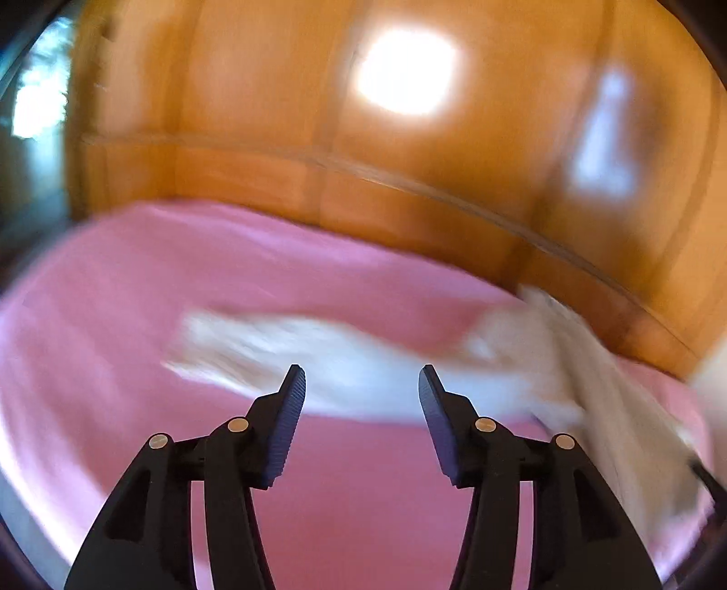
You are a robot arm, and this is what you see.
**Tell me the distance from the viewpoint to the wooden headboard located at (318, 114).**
15.4 inches

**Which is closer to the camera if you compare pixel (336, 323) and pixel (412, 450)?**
Pixel (412, 450)

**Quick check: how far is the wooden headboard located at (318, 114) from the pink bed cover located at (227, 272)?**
11.7 inches

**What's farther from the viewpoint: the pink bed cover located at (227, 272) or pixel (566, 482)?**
The pink bed cover located at (227, 272)

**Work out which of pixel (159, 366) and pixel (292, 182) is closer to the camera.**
Pixel (159, 366)

